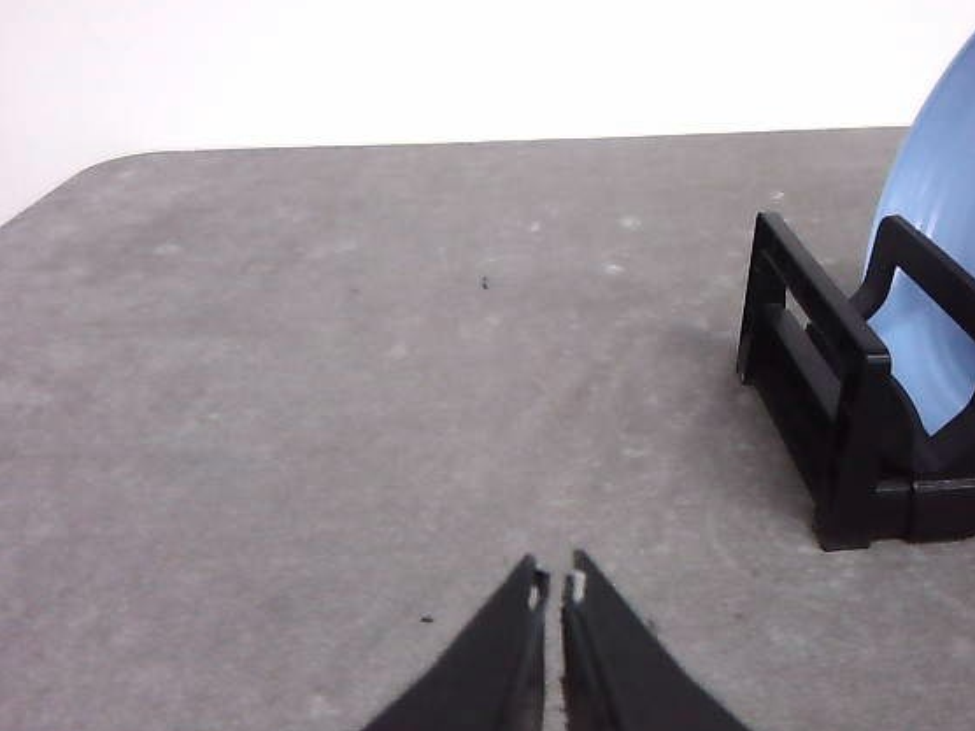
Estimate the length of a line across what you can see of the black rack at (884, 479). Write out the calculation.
Real size: about 13.0 cm
Opposite edges: (898, 218), (923, 541)
Size in pixels = sqrt((923 - 898)^2 + (541 - 218)^2) = 324 px
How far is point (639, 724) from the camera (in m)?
0.08
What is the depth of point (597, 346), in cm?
40.1
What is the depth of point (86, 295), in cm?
46.5
